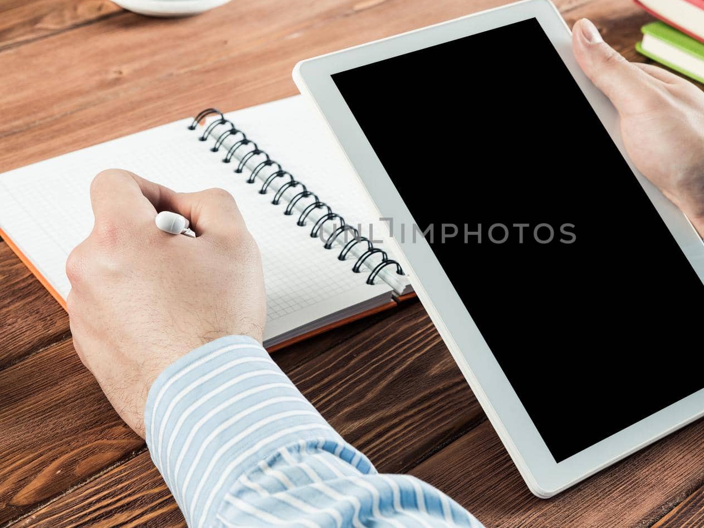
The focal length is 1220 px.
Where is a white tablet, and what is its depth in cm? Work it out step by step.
Location: (537, 240)
Edges: (394, 37), (672, 429)
Size in the image = √((672 − 394)² + (429 − 37)²) = 481 px
Real size ≈ 25.1 cm
Depth = focal length × real size / size in the image = 1220 × 25.1 / 481 = 63.7 cm
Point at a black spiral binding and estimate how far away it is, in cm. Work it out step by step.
Location: (297, 199)
Edges: (195, 116), (404, 274)
Size in the image = √((404 − 195)² + (274 − 116)²) = 262 px
Real size ≈ 15.5 cm
Depth = focal length × real size / size in the image = 1220 × 15.5 / 262 = 72.2 cm
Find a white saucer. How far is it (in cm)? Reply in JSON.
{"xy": [154, 3], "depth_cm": 90.1}
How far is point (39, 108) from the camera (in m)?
0.795
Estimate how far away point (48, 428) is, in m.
0.598
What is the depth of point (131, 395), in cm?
58.9
